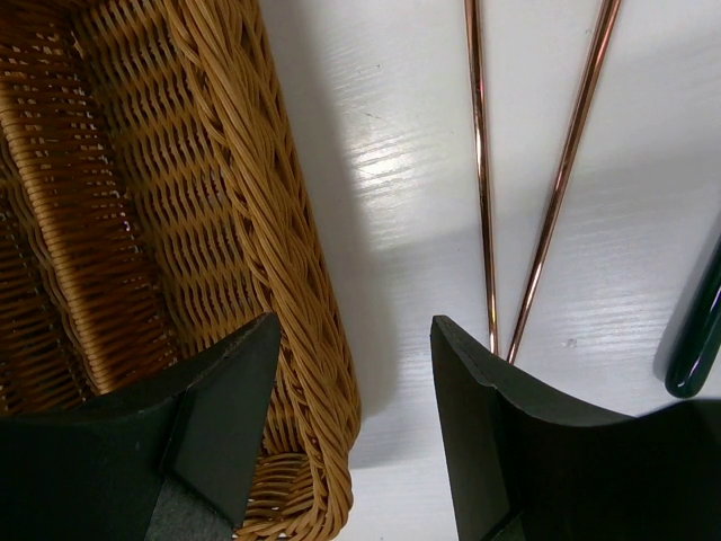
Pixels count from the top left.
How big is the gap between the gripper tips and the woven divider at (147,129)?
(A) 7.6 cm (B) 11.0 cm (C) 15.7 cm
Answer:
C
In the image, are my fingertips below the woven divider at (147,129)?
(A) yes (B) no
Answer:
A
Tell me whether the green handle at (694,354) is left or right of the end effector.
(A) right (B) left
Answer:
A
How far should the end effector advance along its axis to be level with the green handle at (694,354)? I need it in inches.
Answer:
0.4 in
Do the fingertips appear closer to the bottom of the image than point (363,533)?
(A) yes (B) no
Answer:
B
